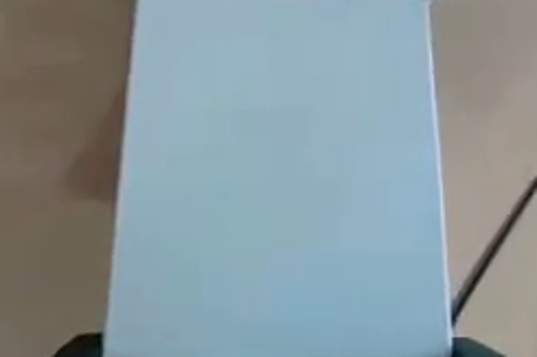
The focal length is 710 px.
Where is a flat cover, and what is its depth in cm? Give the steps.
Pixel: (275, 281)
Edge pixels: (108, 315), (446, 315)
Span in pixels = 446 - 108 = 338 px
True span ≈ 4.4 cm
Distance from the camera = focal length * true span / span in pixels = 710 * 4.4 / 338 = 9.2 cm
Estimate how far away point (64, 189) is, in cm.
15.7
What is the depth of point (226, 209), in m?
0.10
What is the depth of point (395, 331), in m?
0.09
